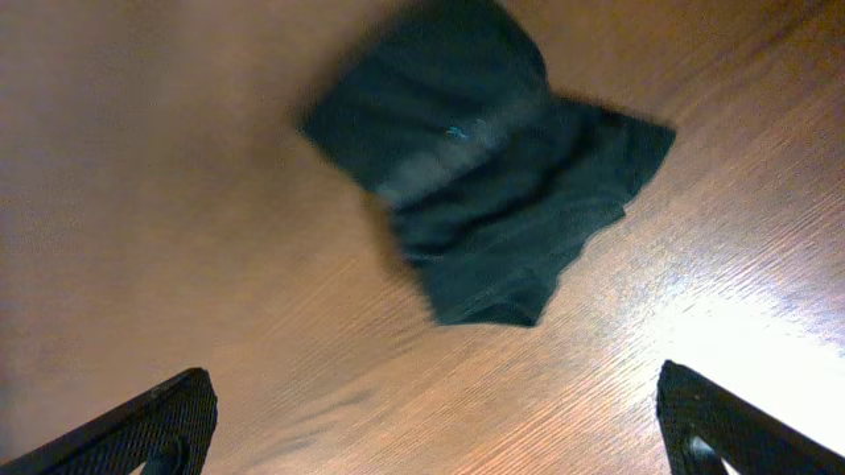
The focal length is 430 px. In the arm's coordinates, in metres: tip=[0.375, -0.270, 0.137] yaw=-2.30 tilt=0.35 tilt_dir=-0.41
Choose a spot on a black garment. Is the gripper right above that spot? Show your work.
Black garment: pixel (506, 166)
Spot straight below the gripper: (450, 274)
Offset right in the picture: about 0.029 m
Offset up in the picture: about 0.059 m
Picture right, in the arm's axes = (cos(yaw), sin(yaw)) = (cos(-2.30), sin(-2.30)) = (-0.666, -0.746)
Picture up, in the arm's axes = (-sin(yaw), cos(yaw)) = (0.746, -0.666)
Move = offset right * picture right + offset up * picture up = 0.029 * (-0.666, -0.746) + 0.059 * (0.746, -0.666) = (0.025, -0.061) m
Goal = tip + move = (0.375, -0.270) + (0.025, -0.061) = (0.400, -0.331) m
Distance to move = sqrt(0.025^2 + (-0.061)^2) = 0.066 m
Lined up (within 0.02 m)? 0.066 >= 0.02, so no
